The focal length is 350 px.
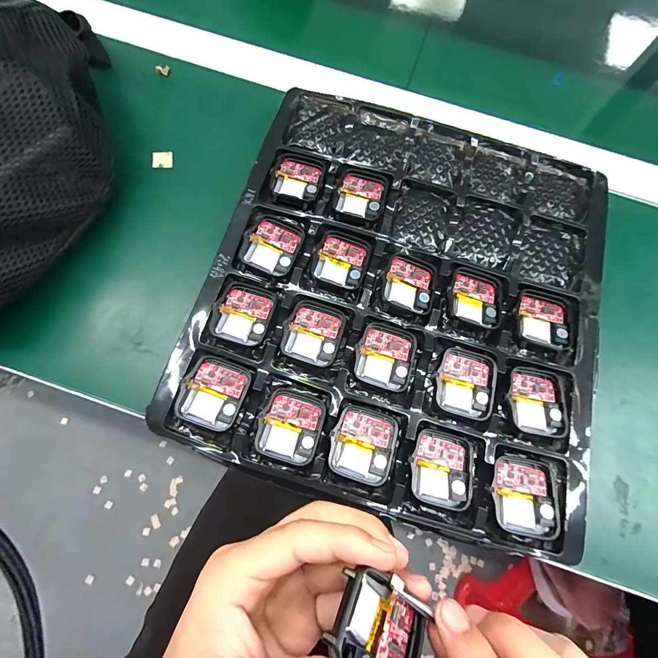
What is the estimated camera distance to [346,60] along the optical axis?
3.694 ft

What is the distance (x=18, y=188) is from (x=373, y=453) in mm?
271

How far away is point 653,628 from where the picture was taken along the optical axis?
0.45m

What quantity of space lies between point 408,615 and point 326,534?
5.1cm

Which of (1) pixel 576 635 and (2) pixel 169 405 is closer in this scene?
(2) pixel 169 405

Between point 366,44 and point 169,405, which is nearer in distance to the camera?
point 169,405

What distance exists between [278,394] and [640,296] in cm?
28.8

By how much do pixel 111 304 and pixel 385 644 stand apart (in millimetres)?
257

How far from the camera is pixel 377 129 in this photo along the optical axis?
29.2 centimetres

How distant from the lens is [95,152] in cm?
24.5

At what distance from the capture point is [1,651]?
2.663 feet

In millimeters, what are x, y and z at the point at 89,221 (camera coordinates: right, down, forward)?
(-173, -78, 253)

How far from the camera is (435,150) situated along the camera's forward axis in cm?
28.6

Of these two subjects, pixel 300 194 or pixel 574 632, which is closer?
pixel 300 194

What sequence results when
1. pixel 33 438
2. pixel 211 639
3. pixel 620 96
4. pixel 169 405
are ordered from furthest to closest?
1. pixel 33 438
2. pixel 620 96
3. pixel 169 405
4. pixel 211 639

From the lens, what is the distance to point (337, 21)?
104.4 cm

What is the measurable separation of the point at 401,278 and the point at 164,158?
0.22 m

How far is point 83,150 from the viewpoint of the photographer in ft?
0.78

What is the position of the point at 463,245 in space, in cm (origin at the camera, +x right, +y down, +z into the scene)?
(10.0, -6.2, 26.4)

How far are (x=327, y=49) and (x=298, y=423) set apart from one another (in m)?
1.28

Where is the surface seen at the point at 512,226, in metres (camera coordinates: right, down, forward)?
(0.138, -0.077, 0.269)

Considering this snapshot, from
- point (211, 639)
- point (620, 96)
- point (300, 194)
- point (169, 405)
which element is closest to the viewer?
point (211, 639)

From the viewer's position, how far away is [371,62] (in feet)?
3.76
